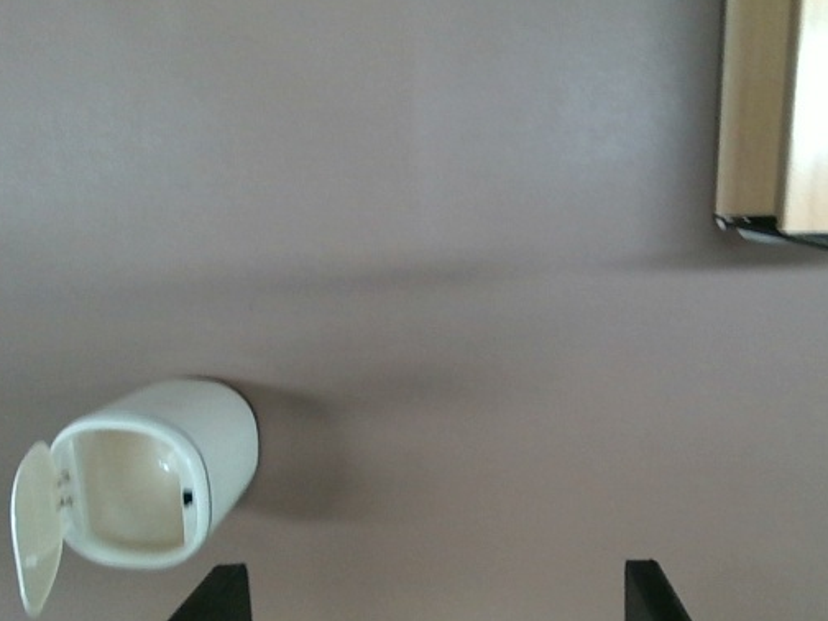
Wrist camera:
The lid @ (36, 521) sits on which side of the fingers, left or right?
Left, that's it.
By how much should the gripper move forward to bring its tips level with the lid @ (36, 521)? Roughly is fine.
Still 11 in.
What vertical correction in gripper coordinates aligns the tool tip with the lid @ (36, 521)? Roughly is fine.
Move the gripper 5 in down.
